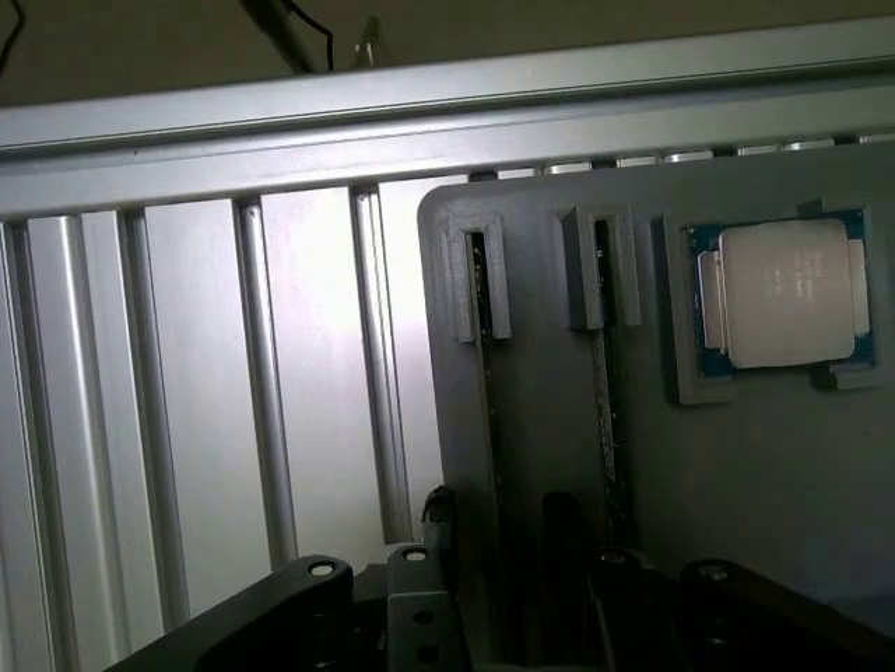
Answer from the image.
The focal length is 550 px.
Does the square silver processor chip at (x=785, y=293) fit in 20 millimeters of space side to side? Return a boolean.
False
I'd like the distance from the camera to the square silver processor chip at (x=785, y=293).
159 millimeters.
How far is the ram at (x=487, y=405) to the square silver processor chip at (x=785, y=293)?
93 millimeters.
